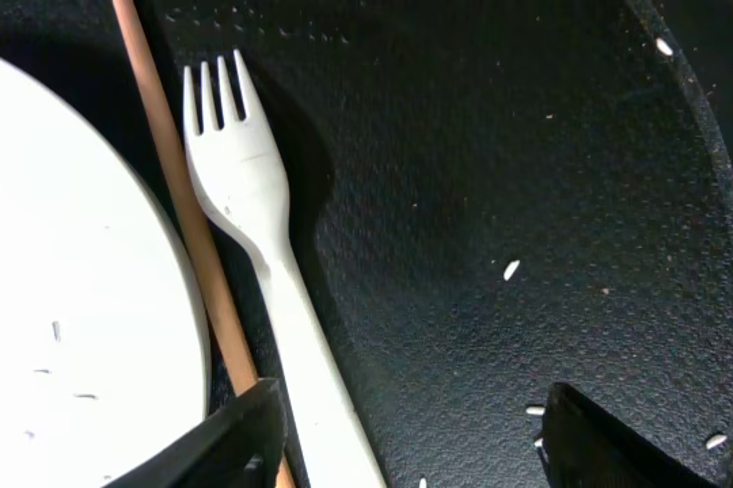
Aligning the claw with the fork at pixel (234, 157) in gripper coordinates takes 53 mm left and 40 mm up.
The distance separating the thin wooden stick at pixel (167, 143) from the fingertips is 105 mm.
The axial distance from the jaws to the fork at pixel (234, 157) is 56 mm.
